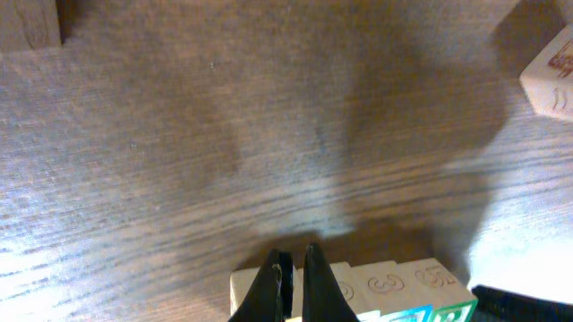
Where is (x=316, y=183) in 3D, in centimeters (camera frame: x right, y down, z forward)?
(1.3, 1.0, 12.7)

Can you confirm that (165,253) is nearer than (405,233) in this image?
Yes

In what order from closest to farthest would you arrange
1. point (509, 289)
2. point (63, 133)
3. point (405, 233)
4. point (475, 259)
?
point (63, 133), point (405, 233), point (475, 259), point (509, 289)

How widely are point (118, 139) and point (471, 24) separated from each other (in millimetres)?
147

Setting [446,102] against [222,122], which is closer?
[222,122]

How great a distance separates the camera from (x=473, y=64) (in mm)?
130

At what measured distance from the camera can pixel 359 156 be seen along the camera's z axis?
12.8 centimetres

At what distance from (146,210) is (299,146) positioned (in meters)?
0.063

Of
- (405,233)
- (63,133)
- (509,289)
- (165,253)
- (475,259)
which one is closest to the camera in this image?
(63,133)

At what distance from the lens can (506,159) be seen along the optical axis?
0.518 feet

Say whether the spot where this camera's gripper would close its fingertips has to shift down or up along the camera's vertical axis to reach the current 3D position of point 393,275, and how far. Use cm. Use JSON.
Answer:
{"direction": "down", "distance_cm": 2.6}

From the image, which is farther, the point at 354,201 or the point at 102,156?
the point at 354,201

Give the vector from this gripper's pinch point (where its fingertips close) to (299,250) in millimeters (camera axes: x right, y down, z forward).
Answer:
(7, 9, 43)

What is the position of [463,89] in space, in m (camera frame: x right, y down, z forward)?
(0.081, -0.033, 0.133)

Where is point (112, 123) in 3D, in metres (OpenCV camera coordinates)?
(-0.058, -0.013, 0.096)

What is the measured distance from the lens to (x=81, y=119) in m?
0.092

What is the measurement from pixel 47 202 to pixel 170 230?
0.041 meters

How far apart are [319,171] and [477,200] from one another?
0.340 feet

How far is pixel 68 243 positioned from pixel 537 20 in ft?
0.708

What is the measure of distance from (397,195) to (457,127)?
0.044 metres

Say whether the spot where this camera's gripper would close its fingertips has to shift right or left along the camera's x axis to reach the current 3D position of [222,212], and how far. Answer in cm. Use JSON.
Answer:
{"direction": "left", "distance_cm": 2.5}

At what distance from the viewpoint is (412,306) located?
0.134 meters

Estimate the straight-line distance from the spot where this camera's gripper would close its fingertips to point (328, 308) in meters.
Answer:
0.035

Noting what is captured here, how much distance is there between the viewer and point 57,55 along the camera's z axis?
8.5 centimetres

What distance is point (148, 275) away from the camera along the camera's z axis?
0.390 ft

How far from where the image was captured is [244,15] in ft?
0.316

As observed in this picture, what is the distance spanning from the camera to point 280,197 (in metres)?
0.124
